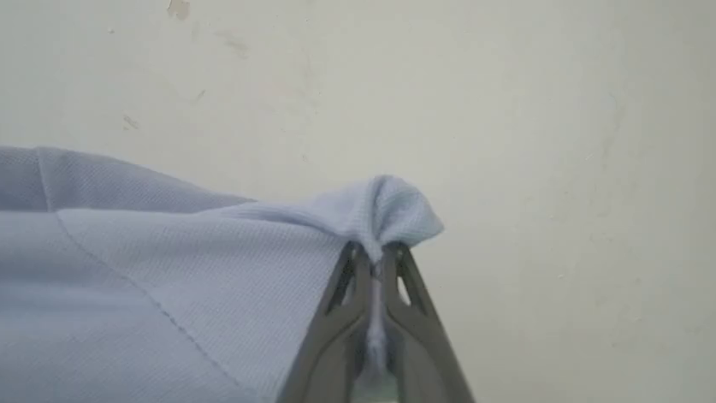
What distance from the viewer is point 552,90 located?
0.995ft

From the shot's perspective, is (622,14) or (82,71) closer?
(622,14)

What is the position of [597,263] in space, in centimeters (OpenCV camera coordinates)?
(20.4, 5.3, 34.7)

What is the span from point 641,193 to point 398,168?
0.195 meters

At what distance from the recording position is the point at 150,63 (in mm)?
322

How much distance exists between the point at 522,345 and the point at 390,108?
0.252 m

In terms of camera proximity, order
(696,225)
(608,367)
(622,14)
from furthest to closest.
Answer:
(608,367)
(696,225)
(622,14)

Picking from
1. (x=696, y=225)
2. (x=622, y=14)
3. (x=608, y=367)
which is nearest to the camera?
(x=622, y=14)

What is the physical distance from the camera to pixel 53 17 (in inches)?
12.43

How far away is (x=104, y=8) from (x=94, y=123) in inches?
3.63

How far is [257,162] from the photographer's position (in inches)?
13.42

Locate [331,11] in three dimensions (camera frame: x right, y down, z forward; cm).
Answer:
(-1.9, -13.4, 29.7)

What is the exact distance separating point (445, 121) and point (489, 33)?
0.069 meters

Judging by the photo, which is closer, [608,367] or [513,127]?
[513,127]

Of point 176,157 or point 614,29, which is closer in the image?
point 614,29

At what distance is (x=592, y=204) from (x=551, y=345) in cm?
14.4

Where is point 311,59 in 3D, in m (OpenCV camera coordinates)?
(-0.034, -0.105, 0.311)

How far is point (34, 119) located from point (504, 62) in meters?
0.388

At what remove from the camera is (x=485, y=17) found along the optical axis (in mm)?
288

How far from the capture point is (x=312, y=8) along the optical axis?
0.975 feet

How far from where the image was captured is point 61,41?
1.060 ft

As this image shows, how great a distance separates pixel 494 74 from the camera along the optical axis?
304 millimetres

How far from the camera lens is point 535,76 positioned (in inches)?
11.84
